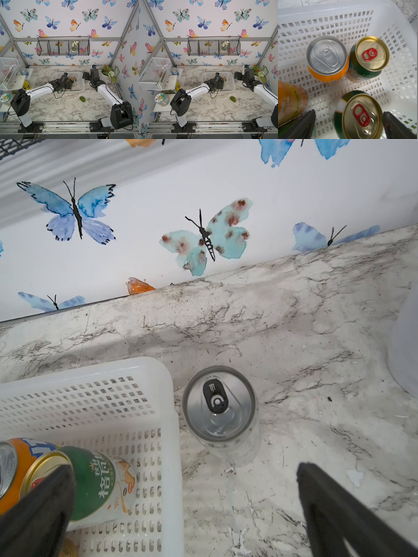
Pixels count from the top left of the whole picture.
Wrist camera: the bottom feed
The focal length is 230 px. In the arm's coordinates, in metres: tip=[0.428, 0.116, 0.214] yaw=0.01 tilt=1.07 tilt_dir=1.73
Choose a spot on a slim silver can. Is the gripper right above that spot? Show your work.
Slim silver can: at (220, 406)
Where the gripper would land: (230, 501)
Error right in the picture ~ 0.012 m (measured in the arm's xy plane; from this camera angle, the point appears left of the landing spot)
Error up in the picture ~ 0.049 m
Picture right, in the arm's axes = (cos(yaw), sin(yaw)) = (cos(0.01), sin(0.01)) = (1.000, 0.010)
Picture up, in the arm's axes = (-sin(yaw), cos(yaw)) = (-0.010, 1.000)
Move = error right * picture right + error up * picture up = 0.012 * (1.000, 0.010) + 0.049 * (-0.010, 1.000) = (0.012, 0.049) m
New position = tip + move = (0.428, 0.116) + (0.012, 0.049) = (0.440, 0.165) m
Length of the move = sqrt(0.012**2 + 0.049**2) = 0.050 m
Lined up (within 0.02 m)? 0.050 >= 0.02, so no
